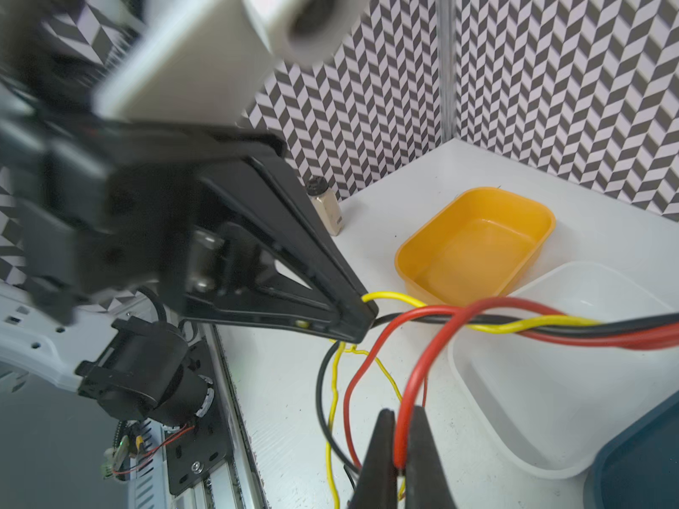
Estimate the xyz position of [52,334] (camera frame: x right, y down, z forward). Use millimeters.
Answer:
(-277, 74, 331)

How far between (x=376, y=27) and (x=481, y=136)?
35.0 cm

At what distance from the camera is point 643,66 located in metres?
0.37

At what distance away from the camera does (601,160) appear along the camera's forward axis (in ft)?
1.54

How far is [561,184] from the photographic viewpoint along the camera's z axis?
54.4 centimetres

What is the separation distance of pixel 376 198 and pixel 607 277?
489 mm

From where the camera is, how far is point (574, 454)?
25.5 cm

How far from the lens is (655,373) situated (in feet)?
0.88

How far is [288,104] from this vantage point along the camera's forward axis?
61.4cm

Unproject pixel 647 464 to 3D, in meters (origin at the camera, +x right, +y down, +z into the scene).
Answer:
(0.299, 0.193, 0.224)

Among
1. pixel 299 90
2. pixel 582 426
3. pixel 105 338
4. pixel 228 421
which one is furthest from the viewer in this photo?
pixel 299 90

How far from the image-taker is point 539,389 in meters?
0.31

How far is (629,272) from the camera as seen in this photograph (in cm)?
37.3

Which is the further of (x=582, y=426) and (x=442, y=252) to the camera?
(x=442, y=252)

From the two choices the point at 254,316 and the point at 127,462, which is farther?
the point at 127,462

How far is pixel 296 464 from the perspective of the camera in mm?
349

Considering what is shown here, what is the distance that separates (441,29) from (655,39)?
0.43 meters

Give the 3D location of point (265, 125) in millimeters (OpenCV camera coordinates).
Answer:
(-142, -243, 612)

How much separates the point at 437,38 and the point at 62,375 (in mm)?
875

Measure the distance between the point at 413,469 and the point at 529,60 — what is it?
714mm

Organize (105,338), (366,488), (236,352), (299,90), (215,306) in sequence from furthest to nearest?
(299,90)
(236,352)
(105,338)
(215,306)
(366,488)

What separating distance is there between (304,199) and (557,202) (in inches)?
23.44
